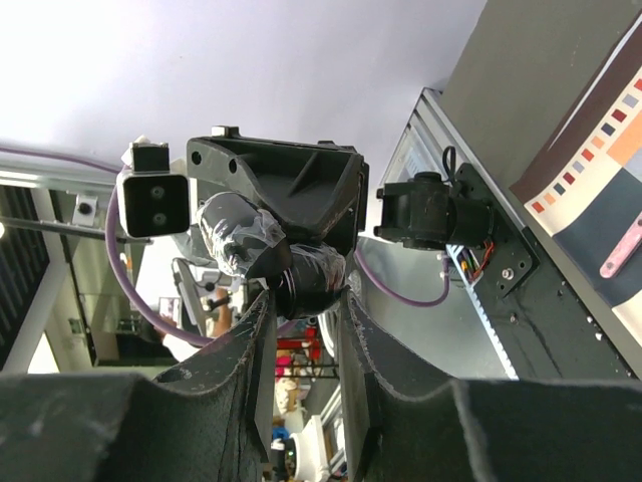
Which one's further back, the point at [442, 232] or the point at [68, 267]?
The point at [68, 267].
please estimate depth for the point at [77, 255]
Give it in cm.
402.4 cm.
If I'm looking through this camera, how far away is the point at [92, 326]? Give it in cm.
434.4 cm.
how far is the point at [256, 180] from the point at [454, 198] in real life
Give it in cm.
36.4 cm.
